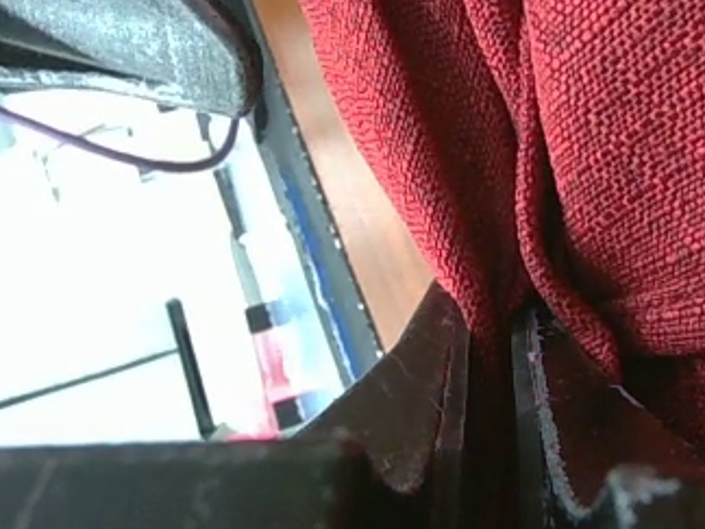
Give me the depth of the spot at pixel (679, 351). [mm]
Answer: I'd say 113 mm.
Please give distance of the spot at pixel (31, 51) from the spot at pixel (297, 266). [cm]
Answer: I'd say 37.0 cm.
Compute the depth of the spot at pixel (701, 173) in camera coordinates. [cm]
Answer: Looks like 10.3 cm.
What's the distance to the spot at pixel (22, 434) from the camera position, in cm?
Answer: Close to 278.7 cm.
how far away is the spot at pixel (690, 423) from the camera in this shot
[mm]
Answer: I'd say 114 mm.
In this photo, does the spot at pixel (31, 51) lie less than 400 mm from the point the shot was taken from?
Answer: Yep.
